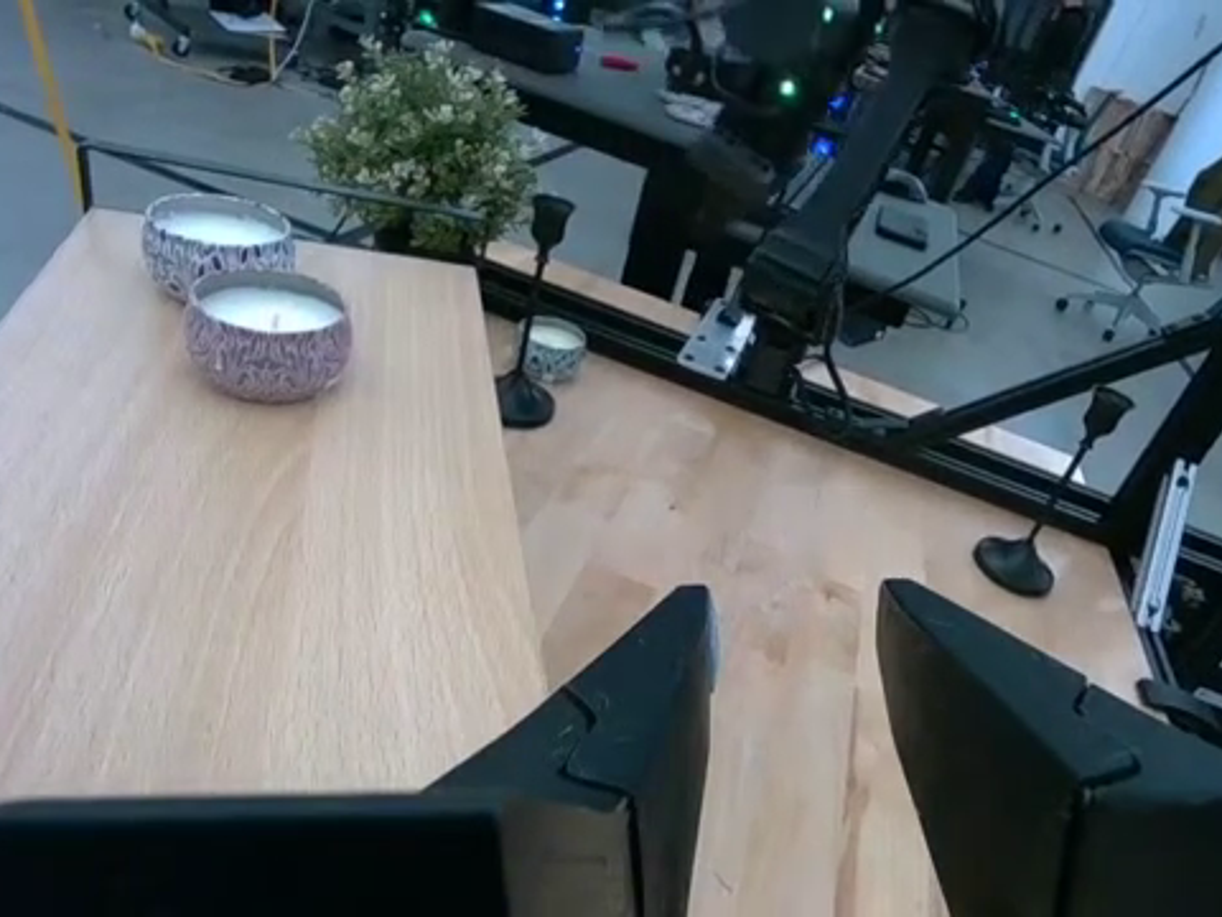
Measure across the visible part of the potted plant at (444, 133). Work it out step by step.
Real span ≈ 14.6 cm
Edges: (348, 185), (515, 96)
Span in the image = √((515 − 348)² + (185 − 96)²) = 189 px
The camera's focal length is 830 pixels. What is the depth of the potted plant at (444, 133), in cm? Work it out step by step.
Depth = focal length × real span / span in the image = 830 × 14.6 / 189 = 64.1 cm
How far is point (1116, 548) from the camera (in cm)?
76.1
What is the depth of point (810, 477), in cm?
71.1
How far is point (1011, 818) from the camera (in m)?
0.07
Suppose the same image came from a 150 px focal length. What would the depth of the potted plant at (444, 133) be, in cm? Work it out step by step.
Depth = focal length × real span / span in the image = 150 × 14.6 / 189 = 11.6 cm
